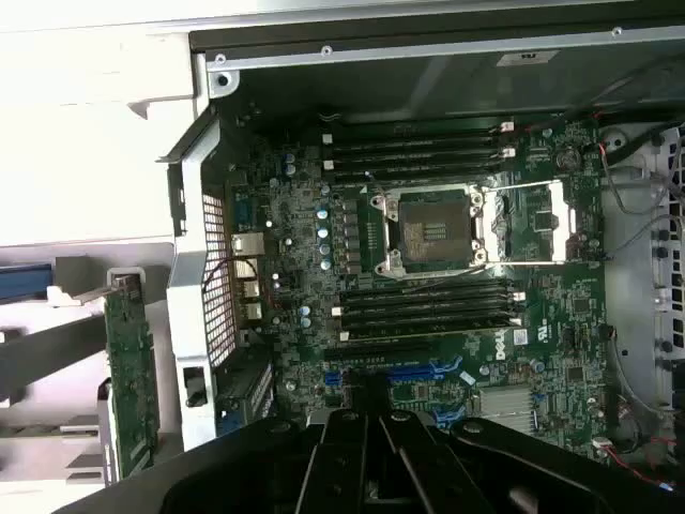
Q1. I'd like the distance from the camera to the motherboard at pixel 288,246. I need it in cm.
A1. approximately 35 cm

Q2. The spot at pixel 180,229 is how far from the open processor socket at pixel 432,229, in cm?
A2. approximately 21 cm

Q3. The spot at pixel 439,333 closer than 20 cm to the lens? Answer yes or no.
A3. no

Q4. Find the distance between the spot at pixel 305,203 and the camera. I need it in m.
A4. approximately 0.35 m

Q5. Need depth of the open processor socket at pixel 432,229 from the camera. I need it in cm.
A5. approximately 35 cm

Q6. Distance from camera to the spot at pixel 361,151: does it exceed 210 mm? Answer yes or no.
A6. yes

